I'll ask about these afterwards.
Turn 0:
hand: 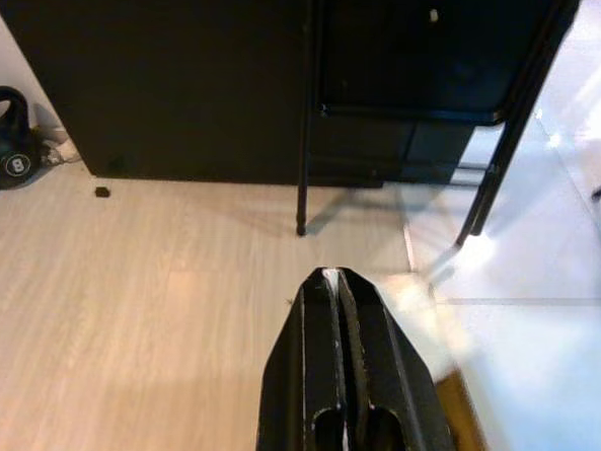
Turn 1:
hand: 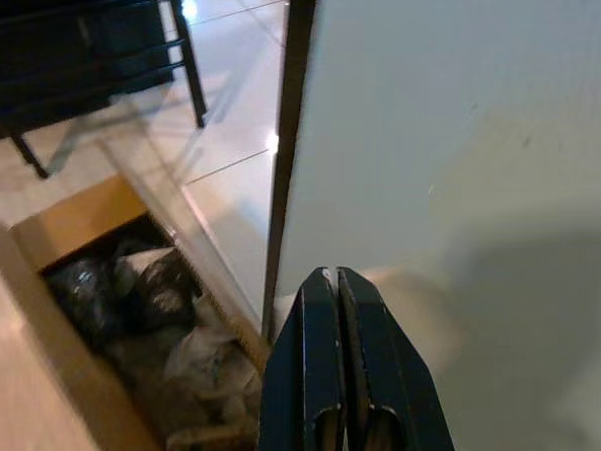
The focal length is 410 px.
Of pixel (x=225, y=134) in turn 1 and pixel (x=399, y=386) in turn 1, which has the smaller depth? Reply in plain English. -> That's pixel (x=399, y=386) in turn 1.
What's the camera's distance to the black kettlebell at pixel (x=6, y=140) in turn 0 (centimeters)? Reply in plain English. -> Around 93.6 cm.
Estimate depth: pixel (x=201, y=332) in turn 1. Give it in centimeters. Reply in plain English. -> Around 61.7 cm.
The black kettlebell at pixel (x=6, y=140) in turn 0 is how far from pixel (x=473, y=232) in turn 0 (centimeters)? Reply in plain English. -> It's about 107.7 cm.
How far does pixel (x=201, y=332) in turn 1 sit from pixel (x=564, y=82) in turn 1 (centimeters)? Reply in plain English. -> Somewhere around 58.8 cm.
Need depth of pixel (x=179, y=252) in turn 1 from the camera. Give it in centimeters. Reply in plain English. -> 61.2 cm from the camera.
